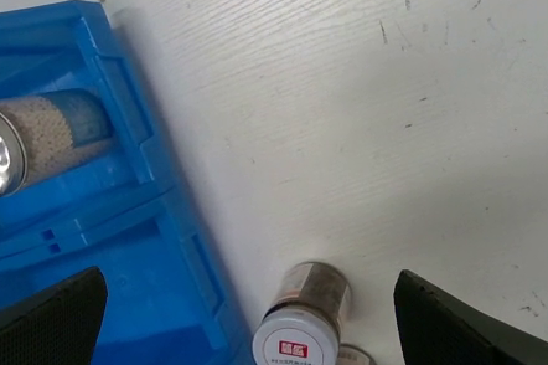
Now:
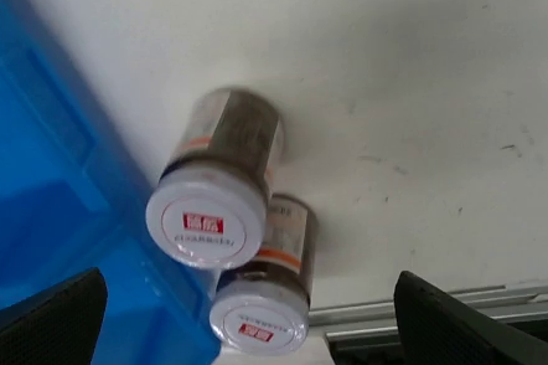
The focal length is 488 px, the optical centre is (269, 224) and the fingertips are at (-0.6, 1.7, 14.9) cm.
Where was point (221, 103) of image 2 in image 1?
[307, 270]
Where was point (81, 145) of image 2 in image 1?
[215, 301]
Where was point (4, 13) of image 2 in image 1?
[186, 211]
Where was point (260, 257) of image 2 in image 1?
out of view
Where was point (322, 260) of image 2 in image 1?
out of view
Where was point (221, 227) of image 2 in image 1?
[306, 352]
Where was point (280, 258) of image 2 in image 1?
out of view
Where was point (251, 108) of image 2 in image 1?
[327, 274]
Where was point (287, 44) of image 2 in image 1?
[352, 232]
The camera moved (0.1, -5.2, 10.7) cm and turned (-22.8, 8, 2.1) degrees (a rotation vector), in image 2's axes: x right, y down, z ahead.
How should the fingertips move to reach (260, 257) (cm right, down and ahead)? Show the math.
Same point in image 1: out of view, so can't triangulate
Depth ≈ 29.9 cm
Right of the camera = (x − centre x) × depth / focal length = (260 − 269) × 29.9 / 488 = -0.6 cm
Down from the camera = (y − centre y) × depth / focal length = (257 − 224) × 29.9 / 488 = 2.0 cm
From the fingertips = (right, down, depth) − fingertips = (-0.6, 2.0, 29.9) − (-0.6, 1.7, 14.9) = (0.0, 0.3, 15.0) cm
Between the fingers? no
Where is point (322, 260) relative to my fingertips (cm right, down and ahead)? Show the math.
Same point in image 1: out of view, so can't triangulate
Depth ≈ 38.7 cm
Right of the camera = (x − centre x) × depth / focal length = (322 − 269) × 38.7 / 488 = 4.2 cm
Down from the camera = (y − centre y) × depth / focal length = (260 − 224) × 38.7 / 488 = 2.9 cm
From the fingertips = (right, down, depth) − fingertips = (4.2, 2.9, 38.7) − (-0.6, 1.7, 14.9) = (4.8, 1.2, 23.8) cm
Between the fingers? no
